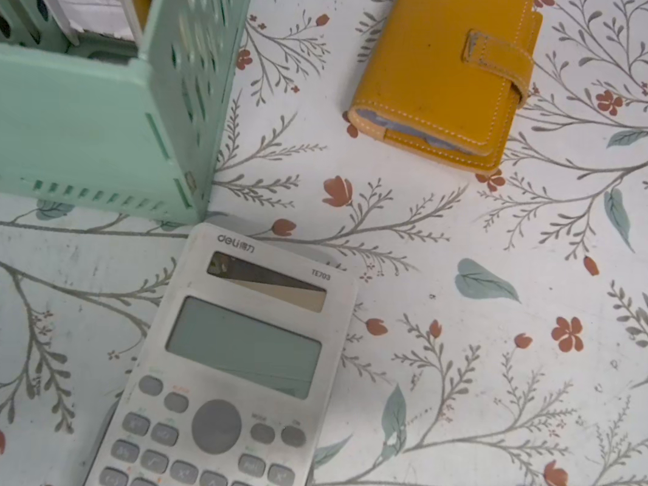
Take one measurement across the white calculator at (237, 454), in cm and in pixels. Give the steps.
True span ≈ 7.6 cm
Endpoints: (110, 423), (309, 473)
Apparent span = √((309 − 110)² + (473 − 423)²) = 205 px
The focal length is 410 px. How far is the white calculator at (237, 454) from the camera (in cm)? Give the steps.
Distance = focal length × true span / apparent span = 410 × 7.6 / 205 = 15.2 cm
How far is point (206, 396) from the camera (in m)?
0.16
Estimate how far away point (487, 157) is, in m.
0.20
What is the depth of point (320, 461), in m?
0.17
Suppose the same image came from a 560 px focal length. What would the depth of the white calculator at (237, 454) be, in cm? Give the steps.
Distance = focal length × true span / apparent span = 560 × 7.6 / 205 = 20.8 cm
